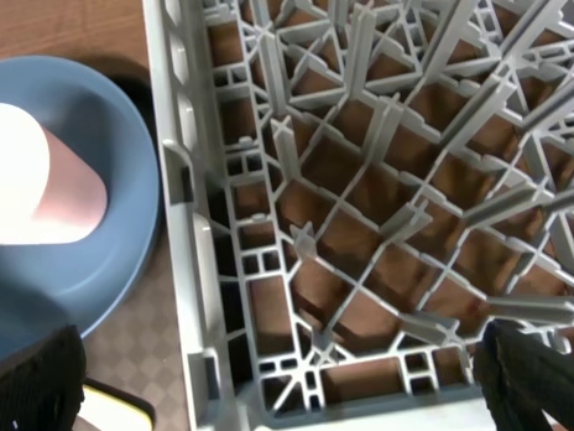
Prompt: Estimate the distance that separates pixel 149,346 and pixel 84,209. [millimeters] Return JSON.
Response: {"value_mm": 99}

Prompt: Give the depth of pixel 158,98 relative to the camera. [millimeters] Return JSON.
Response: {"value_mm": 192}

Prompt: I want to know how far pixel 343,292 is from pixel 390,22. [millimeters] Return JSON.
Response: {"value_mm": 196}

